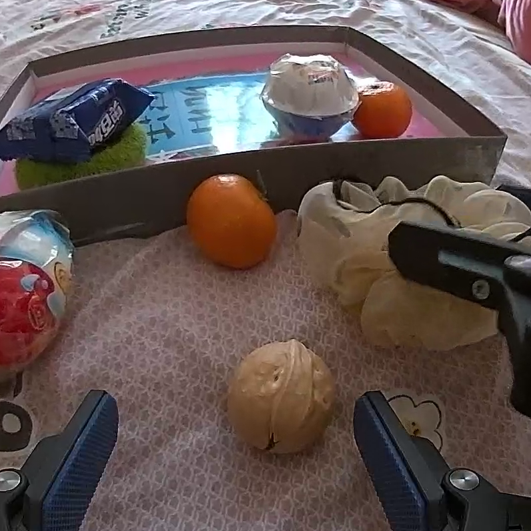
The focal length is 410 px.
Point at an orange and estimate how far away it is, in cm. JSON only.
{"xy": [229, 218], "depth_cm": 15.3}
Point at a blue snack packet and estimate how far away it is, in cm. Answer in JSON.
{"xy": [66, 127], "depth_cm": 16.6}
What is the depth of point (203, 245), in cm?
15.9
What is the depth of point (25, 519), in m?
0.06
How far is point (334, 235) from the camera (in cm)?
13.7
